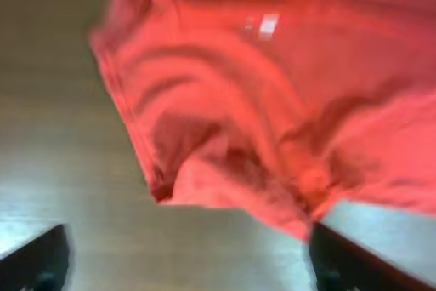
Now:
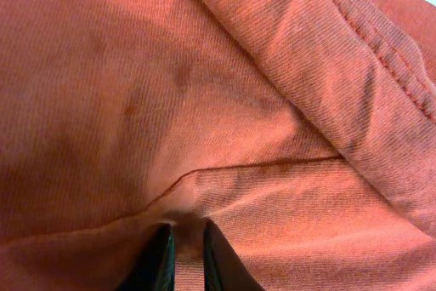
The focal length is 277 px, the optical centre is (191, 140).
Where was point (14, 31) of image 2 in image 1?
out of view
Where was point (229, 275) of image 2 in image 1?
on the gripper
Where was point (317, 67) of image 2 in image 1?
out of view
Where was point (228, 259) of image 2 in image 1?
on the gripper
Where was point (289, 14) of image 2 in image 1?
out of view
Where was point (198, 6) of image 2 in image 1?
out of view
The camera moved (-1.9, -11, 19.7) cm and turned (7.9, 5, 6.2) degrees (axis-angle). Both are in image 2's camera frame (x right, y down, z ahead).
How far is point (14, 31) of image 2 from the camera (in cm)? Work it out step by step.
Match in image 1: out of view, so can't triangulate
Depth: about 7.8 cm
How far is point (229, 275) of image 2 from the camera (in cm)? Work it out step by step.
Match in image 1: it moves with the camera, so can't triangulate
Depth: about 6.1 cm
